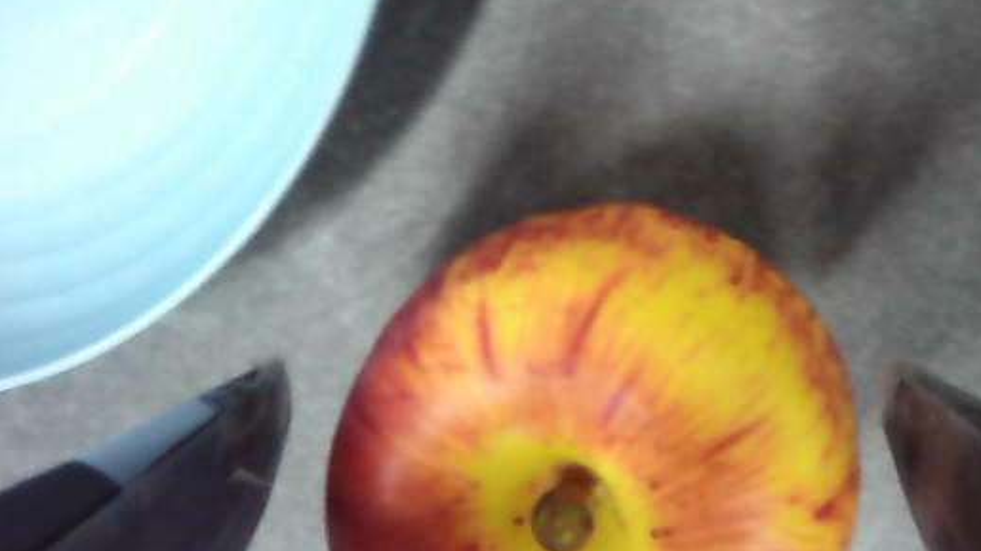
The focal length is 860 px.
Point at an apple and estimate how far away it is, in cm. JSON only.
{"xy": [597, 431], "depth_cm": 9.6}
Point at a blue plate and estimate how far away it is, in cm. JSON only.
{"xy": [141, 31], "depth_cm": 15.1}
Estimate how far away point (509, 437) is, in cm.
9.9
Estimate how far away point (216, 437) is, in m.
0.107
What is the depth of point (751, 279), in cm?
10.7
